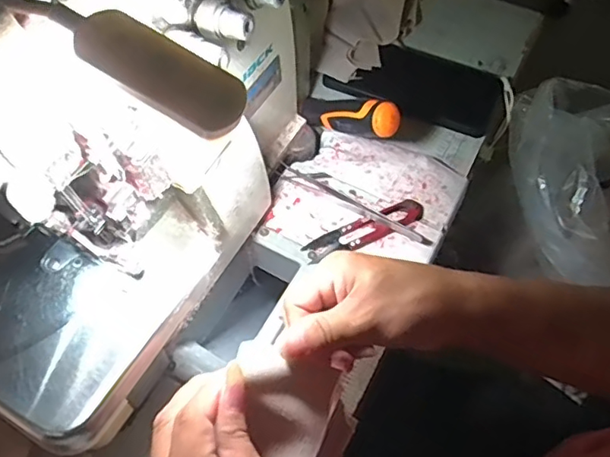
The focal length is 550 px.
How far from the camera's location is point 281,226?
460mm

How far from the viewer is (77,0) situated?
0.27 metres

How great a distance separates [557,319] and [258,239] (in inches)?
9.18

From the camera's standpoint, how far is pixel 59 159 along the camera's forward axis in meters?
0.27

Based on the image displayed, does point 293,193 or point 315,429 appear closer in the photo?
point 315,429

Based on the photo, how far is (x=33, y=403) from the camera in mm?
285

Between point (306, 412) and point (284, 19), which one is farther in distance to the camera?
point (284, 19)

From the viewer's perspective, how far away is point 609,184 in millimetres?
611

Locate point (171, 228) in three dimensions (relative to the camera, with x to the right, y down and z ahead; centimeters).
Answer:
(-8.9, 0.0, 36.9)

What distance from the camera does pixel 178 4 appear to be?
30.8 cm

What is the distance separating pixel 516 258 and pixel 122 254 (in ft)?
1.56

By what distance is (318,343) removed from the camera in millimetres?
307

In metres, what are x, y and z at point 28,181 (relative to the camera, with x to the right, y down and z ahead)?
(-0.132, -0.023, 0.262)

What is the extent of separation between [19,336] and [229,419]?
0.12m

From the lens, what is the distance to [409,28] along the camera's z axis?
580mm

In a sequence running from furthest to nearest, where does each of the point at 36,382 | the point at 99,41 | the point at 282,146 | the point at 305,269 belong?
the point at 282,146
the point at 305,269
the point at 36,382
the point at 99,41

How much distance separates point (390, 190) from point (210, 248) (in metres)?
0.17

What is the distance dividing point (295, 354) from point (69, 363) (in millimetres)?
118

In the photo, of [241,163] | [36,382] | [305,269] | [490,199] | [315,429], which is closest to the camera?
[36,382]

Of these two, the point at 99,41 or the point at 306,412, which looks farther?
the point at 306,412

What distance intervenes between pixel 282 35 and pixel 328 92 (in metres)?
0.13

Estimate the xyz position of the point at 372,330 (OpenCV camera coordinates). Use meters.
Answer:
(0.037, 0.055, 0.303)

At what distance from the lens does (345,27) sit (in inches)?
21.53
